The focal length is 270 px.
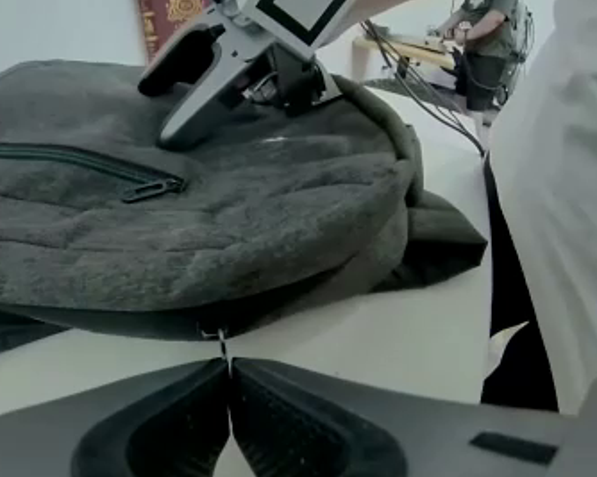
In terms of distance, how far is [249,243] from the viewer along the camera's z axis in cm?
10.1

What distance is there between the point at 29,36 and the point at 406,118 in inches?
23.72

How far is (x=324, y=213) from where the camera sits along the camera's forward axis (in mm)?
110

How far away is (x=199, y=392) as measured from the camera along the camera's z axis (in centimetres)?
7.8

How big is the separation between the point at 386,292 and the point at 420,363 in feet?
0.15

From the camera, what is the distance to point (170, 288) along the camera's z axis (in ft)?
0.29

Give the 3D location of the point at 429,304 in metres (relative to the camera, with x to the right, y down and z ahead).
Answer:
(0.084, 0.041, 0.168)

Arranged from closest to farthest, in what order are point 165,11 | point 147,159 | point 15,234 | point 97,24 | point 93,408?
point 93,408, point 15,234, point 147,159, point 97,24, point 165,11

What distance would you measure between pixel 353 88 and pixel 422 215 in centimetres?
14.0

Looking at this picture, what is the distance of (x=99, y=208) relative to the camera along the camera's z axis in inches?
5.04

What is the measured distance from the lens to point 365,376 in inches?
5.21

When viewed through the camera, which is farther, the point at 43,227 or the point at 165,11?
the point at 165,11

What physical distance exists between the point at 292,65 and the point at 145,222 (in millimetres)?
153

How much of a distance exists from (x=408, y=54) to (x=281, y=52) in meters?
1.99

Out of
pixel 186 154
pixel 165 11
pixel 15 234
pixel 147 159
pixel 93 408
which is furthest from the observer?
pixel 165 11

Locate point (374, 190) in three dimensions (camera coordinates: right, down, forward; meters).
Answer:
(0.034, -0.021, 0.122)

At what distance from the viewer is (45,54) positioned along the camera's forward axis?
253mm

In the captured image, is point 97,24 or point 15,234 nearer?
point 15,234

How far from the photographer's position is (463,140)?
374 mm

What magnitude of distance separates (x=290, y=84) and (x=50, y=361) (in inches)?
9.72

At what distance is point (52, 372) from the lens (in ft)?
0.31

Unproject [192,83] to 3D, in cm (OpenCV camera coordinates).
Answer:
(-10.1, -15.9, 23.4)

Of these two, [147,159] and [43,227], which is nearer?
[43,227]
